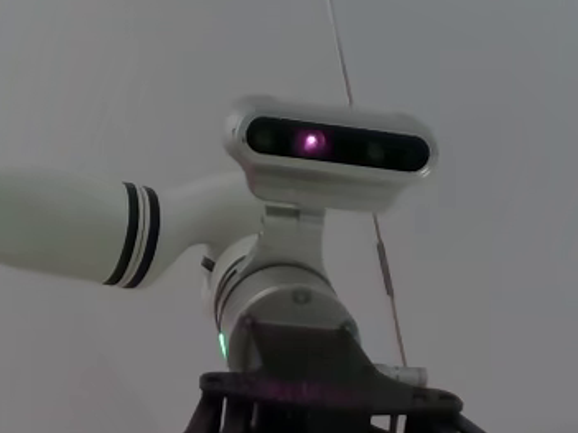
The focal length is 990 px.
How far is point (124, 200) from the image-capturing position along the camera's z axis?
505 millimetres

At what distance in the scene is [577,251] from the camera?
815 millimetres

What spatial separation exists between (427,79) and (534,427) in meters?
0.301

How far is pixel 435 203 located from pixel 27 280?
33.2cm

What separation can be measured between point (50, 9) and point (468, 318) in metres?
0.412

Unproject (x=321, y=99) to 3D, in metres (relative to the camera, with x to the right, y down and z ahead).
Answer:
(0.026, -0.093, 0.792)

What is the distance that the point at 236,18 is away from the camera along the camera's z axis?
0.784m

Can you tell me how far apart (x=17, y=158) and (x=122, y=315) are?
14.8 cm

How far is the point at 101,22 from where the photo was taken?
0.779m

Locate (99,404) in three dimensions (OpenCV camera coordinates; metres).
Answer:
(-0.153, 0.151, 0.803)

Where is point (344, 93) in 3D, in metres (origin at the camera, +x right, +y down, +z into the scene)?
(0.044, -0.098, 0.793)

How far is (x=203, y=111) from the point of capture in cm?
78.7

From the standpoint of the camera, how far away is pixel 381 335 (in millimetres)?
809

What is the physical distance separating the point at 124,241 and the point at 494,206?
1.299 feet

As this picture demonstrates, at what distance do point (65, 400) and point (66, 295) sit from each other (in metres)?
0.086

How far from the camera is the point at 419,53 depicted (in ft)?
2.606

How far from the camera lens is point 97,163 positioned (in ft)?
2.578

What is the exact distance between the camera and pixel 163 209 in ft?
1.707
